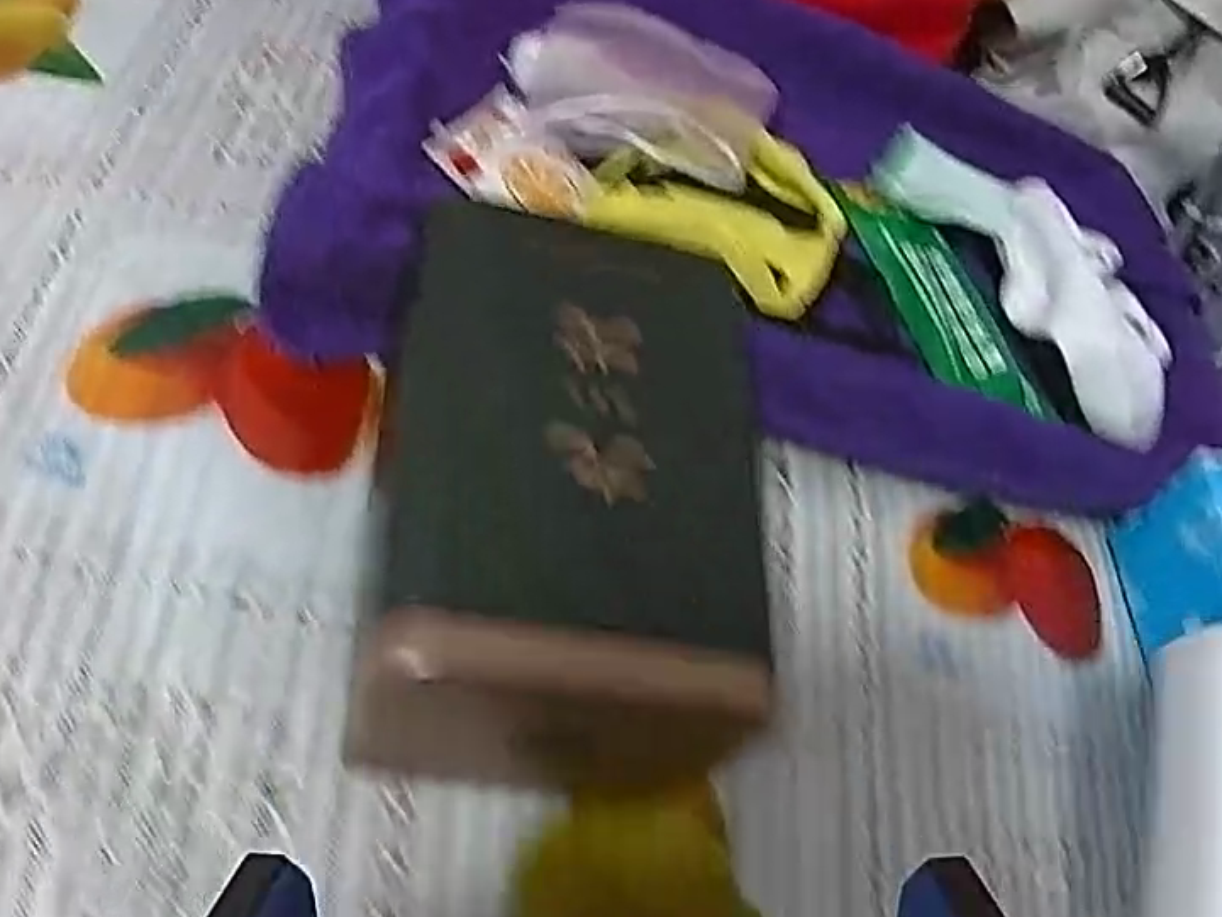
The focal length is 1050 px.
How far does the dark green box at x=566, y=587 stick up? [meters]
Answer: about 0.063 meters
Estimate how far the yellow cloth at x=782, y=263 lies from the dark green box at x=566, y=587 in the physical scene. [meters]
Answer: about 0.171 meters
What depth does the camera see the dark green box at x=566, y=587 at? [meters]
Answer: about 0.190 meters
